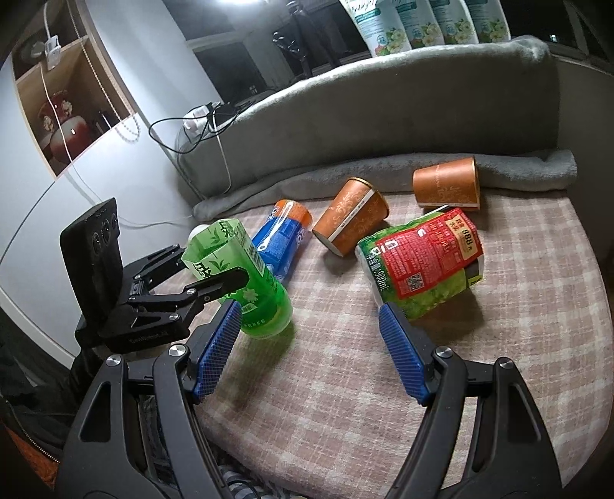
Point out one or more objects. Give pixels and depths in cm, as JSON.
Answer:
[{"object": "cloth", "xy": [499, 346], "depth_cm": 13.7}]

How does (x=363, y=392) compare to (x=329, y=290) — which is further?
(x=329, y=290)

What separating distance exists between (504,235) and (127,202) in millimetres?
755

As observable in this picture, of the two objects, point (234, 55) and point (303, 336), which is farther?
point (234, 55)

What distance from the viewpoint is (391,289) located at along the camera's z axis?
158 mm

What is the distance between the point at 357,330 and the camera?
219 millimetres

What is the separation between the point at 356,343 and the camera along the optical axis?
0.209 m

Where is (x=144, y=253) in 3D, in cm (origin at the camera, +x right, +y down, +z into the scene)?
(-44.0, 2.6, 52.5)

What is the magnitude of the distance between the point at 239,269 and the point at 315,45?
40.9cm

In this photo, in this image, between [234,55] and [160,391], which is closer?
[160,391]

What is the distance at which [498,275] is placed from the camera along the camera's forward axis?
17.9 centimetres

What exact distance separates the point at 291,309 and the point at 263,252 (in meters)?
0.085

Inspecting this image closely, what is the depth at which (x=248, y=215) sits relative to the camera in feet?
1.638

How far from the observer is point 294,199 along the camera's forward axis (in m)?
0.450

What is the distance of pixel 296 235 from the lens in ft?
1.054

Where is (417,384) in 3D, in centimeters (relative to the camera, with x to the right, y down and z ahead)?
(3.8, 4.9, 6.5)

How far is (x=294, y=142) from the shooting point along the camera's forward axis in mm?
399

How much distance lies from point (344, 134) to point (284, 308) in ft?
0.925
